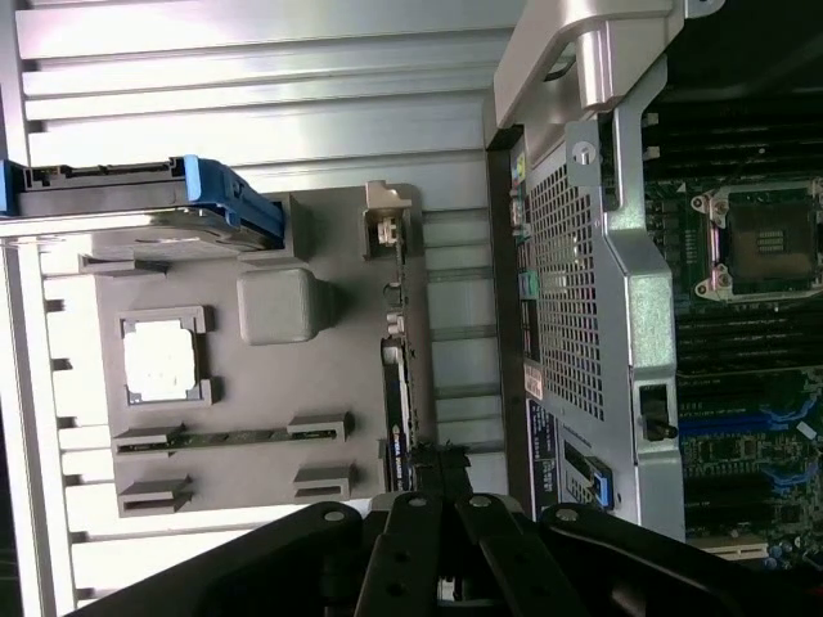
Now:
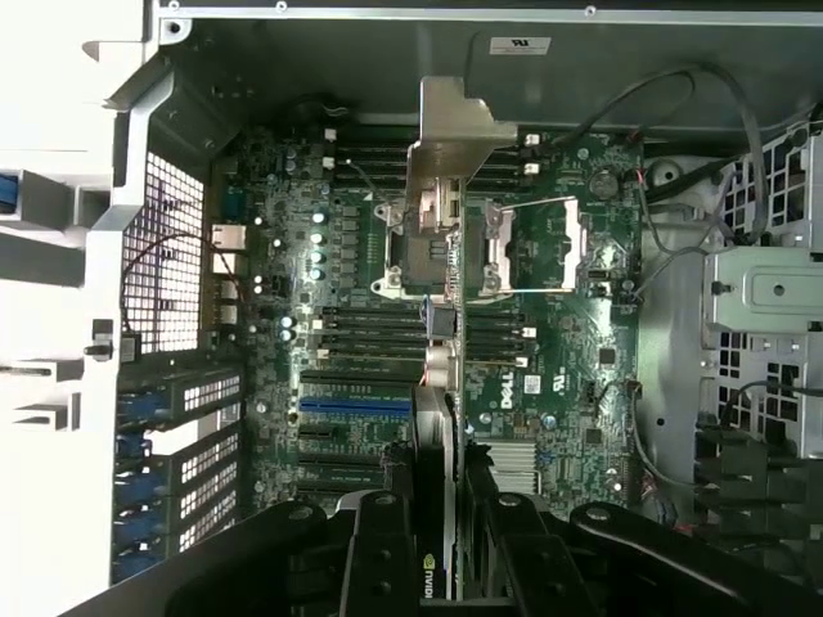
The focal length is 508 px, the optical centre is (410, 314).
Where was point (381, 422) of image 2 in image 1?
[716, 438]
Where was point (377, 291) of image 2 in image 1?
[702, 294]
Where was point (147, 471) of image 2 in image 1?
hidden
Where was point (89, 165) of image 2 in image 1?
[325, 176]
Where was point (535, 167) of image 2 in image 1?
out of view
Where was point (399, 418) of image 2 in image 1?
[735, 432]
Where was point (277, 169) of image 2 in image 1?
hidden
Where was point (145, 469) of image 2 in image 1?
hidden
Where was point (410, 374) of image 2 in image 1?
[743, 383]
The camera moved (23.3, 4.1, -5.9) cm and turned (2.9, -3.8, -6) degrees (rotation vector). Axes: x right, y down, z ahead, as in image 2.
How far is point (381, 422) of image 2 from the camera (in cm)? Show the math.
Match in image 1: (716, 438)
Lens distortion: small
Corrected for the turn = (716, 438) rotated by (-2.9, 3.8, 6) degrees = (752, 507)
Shift in x = 752 - 381 = 371 px
Pixels from centre = 752 - 410 = 342 px
Depth = (focal length * move right - pixels from centre * move ahead) / shift = (508 * 23.3 - 342 * (-5.9)) / 371 = (11836.4 - (-2017.8)) / 371 = 13854.2 / 371 = 37.3 cm
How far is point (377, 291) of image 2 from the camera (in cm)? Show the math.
Match in image 1: (702, 294)
Lens distortion: small
Corrected for the turn = (702, 294) rotated by (-2.9, 3.8, 6) degrees = (748, 353)
Shift in x = 748 - 377 = 371 px
Pixels from centre = 748 - 410 = 338 px
Depth = (focal length * move right - pixels from centre * move ahead) / shift = (508 * 23.3 - 338 * (-5.9)) / 371 = (11836.4 - (-1994.2)) / 371 = 13830.6 / 371 = 37.3 cm
